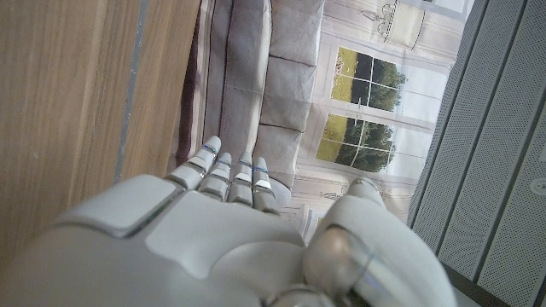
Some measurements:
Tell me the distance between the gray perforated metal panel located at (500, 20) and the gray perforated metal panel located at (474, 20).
About 6.9 inches.
